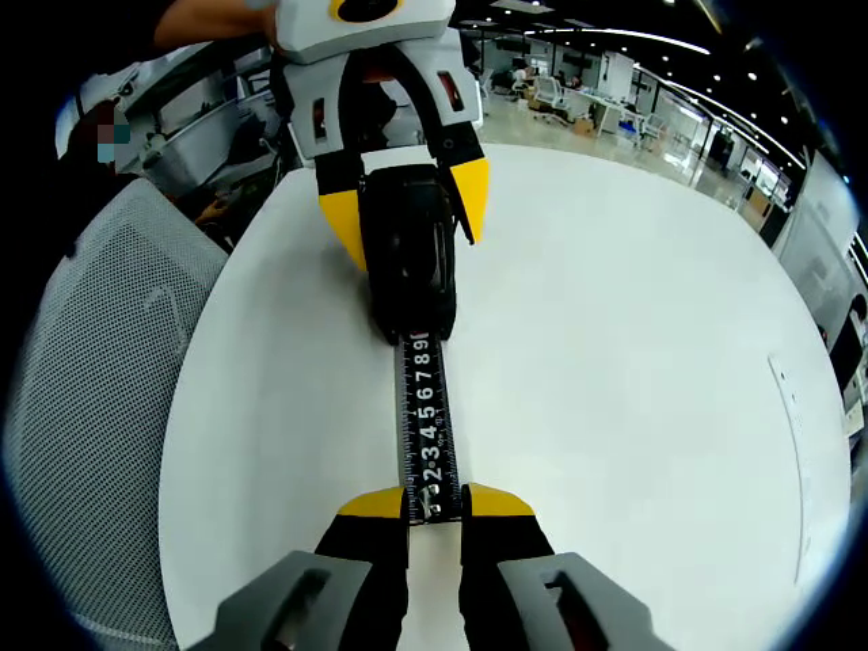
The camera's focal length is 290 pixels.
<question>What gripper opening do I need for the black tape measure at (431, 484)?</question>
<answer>2.2 cm</answer>
